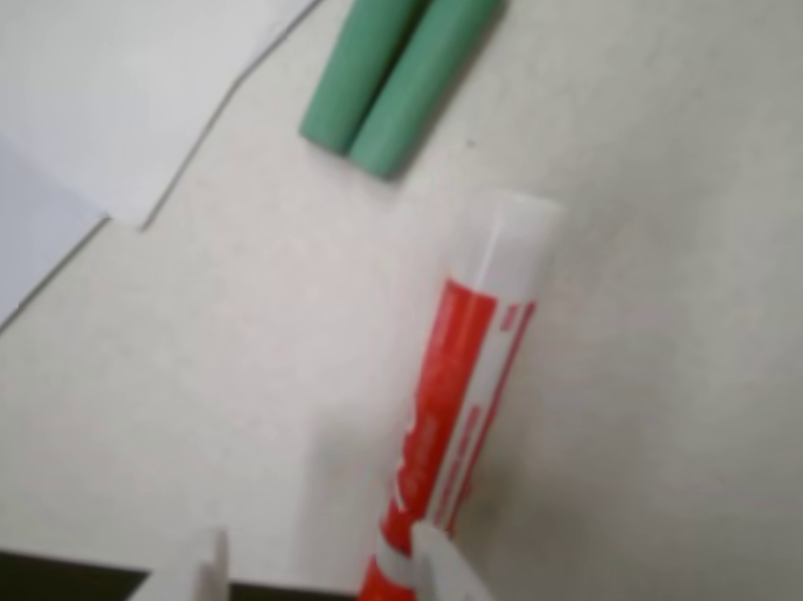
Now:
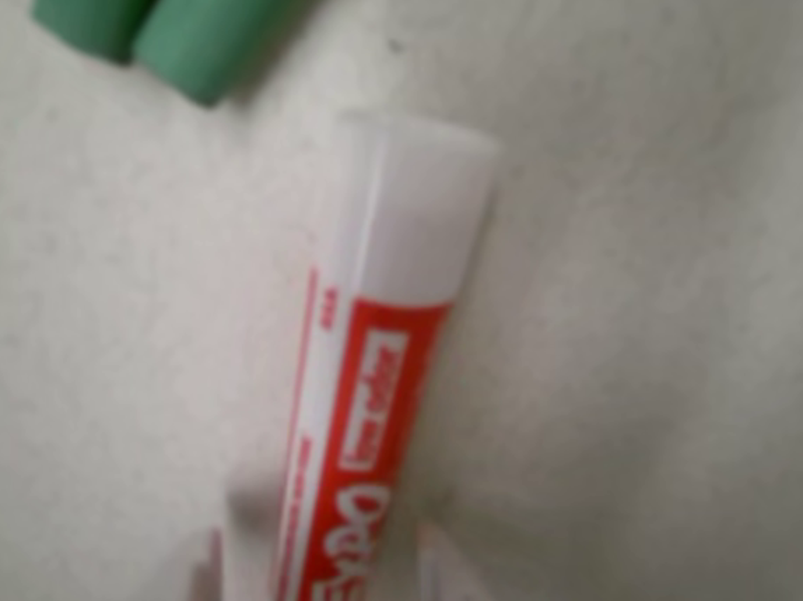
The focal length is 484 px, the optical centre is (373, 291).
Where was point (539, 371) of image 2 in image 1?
[565, 368]
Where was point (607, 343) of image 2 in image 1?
[614, 350]
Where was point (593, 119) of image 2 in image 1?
[605, 196]
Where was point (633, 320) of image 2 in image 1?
[632, 334]
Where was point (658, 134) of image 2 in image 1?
[646, 208]
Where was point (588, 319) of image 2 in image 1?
[600, 331]
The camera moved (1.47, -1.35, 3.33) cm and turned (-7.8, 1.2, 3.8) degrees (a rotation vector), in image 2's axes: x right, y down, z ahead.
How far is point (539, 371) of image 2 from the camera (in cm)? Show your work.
Same point in image 1: (565, 368)
Lens distortion: small
Corrected for the turn = (565, 368) rotated by (7.8, -1.2, -3.8) degrees = (554, 289)
Parallax in y = 289 - 371 = -82 px
Pixels from centre = 289 - 291 = -2 px
Depth = (focal length * move down - pixels from centre * move ahead) / parallax = (484 * (-1.35) - (-2) * 3.33) / (-82) = (-653.4 - (-6.66)) / (-82) = -646.74 / (-82) = 7.9 cm
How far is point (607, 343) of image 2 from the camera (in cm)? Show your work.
Same point in image 1: (614, 350)
Lens distortion: small
Corrected for the turn = (614, 350) rotated by (7.8, -1.2, -3.8) degrees = (601, 268)
Parallax in y = 268 - 343 = -75 px
Pixels from centre = 268 - 291 = -23 px
Depth = (focal length * move down - pixels from centre * move ahead) / parallax = (484 * (-1.35) - (-23) * 3.33) / (-75) = (-653.4 - (-76.59)) / (-75) = -576.81 / (-75) = 7.7 cm
